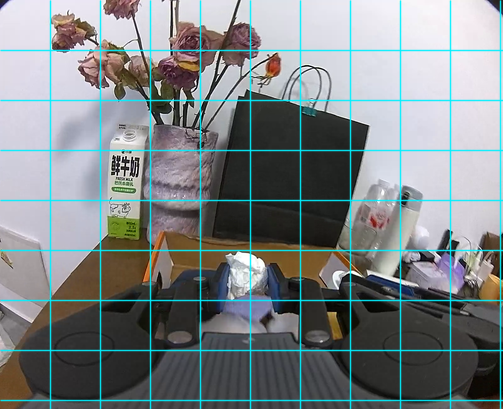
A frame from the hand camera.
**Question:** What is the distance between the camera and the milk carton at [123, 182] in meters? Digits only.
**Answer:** 0.409

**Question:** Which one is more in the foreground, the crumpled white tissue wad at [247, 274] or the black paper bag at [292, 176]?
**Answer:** crumpled white tissue wad

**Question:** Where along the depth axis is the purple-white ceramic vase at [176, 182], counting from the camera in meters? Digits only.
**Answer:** 0.390

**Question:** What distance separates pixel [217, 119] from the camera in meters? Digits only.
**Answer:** 0.483

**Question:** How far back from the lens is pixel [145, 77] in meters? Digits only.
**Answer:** 0.331

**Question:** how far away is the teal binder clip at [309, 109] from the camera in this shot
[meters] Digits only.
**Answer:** 0.404

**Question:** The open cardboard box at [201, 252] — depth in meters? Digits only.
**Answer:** 0.396

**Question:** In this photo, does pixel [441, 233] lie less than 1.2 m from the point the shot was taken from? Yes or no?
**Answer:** yes

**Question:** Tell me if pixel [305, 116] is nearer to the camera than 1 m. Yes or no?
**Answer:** yes

